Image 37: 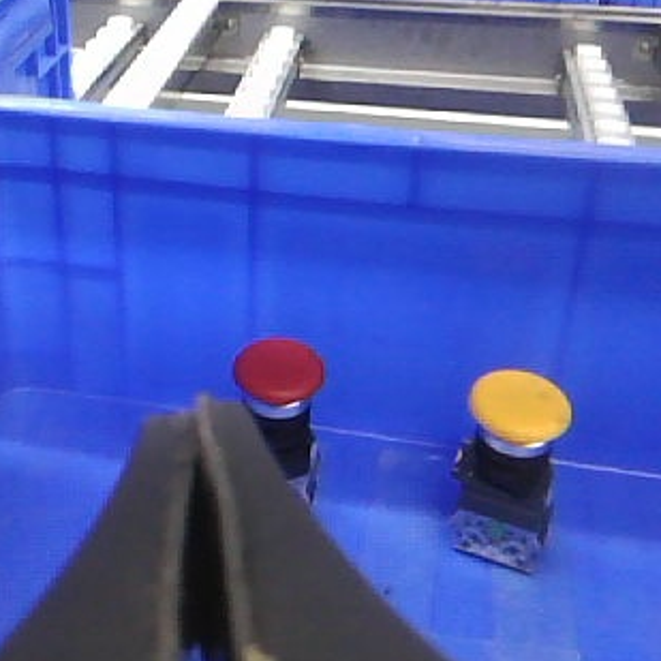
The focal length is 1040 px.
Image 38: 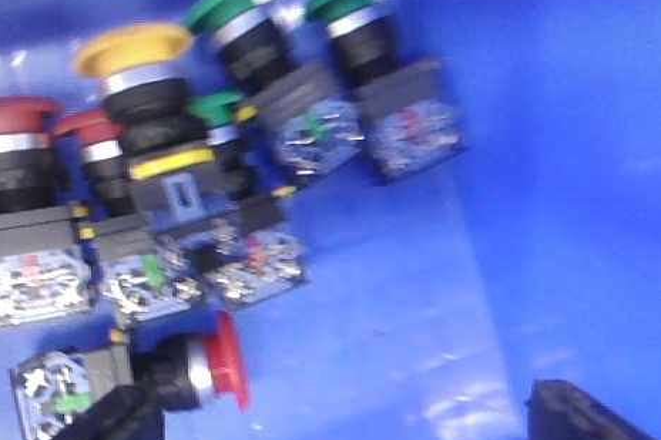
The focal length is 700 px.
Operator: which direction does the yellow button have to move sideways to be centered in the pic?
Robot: right
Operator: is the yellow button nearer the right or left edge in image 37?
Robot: right
